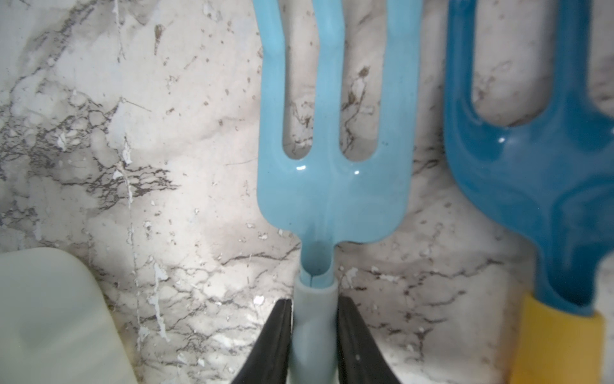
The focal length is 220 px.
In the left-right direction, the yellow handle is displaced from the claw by 3.0 inches to the right.
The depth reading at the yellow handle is 2.6 inches.
